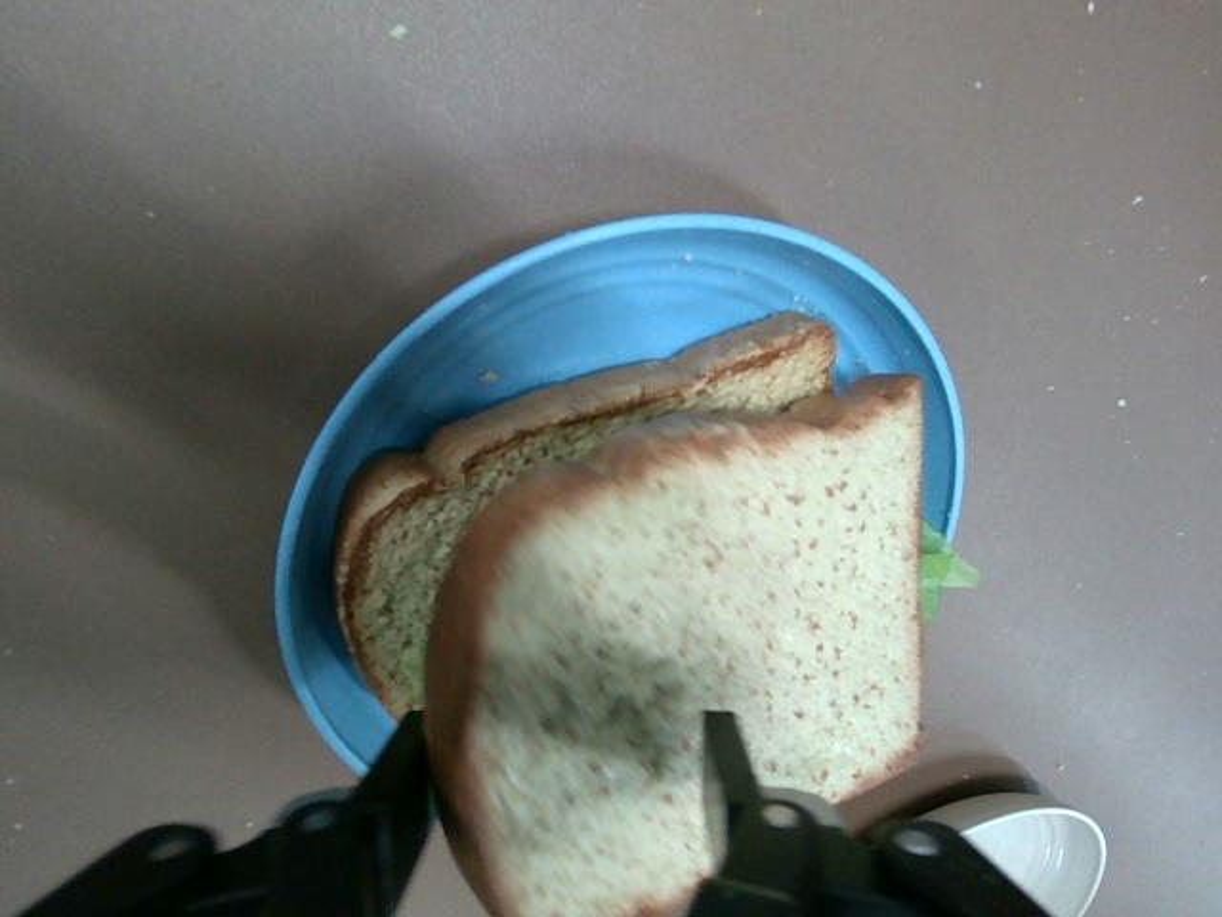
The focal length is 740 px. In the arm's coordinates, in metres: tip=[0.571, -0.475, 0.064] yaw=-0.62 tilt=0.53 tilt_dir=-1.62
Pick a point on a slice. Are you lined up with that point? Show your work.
Slice: at (722, 562)
Going straight down, the gripper lands at: (570, 746)
Gap right in the image ≈ 0.037 m
Gap up in the image ≈ 0.038 m
Image right, in the arm's axes = (cos(yaw), sin(yaw)) = (cos(-0.62), sin(-0.62)) = (0.814, -0.581)
Image up, in the arm's axes = (-sin(yaw), cos(yaw)) = (0.581, 0.814)
Move = gap right · image right + gap up · image up = 0.037 · (0.814, -0.581) + 0.038 · (0.581, 0.814) = (0.052, 0.009) m
Goal = tip + move = (0.571, -0.475) + (0.052, 0.009) = (0.623, -0.466) m
Length of the move = √(0.052² + 0.009²) = 0.053 m
Lined up (within 0.02 m)? 0.053 ≥ 0.02, so no
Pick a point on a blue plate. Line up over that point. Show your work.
Blue plate: at (631, 291)
Going straight down, the gripper lands at: (570, 746)
Gap right in the image ≈ 0.036 m
Gap up in the image ≈ 0.082 m
Image right, in the arm's axes = (cos(yaw), sin(yaw)) = (cos(-0.62), sin(-0.62)) = (0.814, -0.581)
Image up, in the arm's axes = (-sin(yaw), cos(yaw)) = (0.581, 0.814)
Move = gap right · image right + gap up · image up = 0.036 · (0.814, -0.581) + 0.082 · (0.581, 0.814) = (0.077, 0.046) m
Goal = tip + move = (0.571, -0.475) + (0.077, 0.046) = (0.648, -0.429) m
Length of the move = √(0.077² + 0.046²) = 0.090 m
Already lined up (within 0.02 m)? 0.090 ≥ 0.02, so no
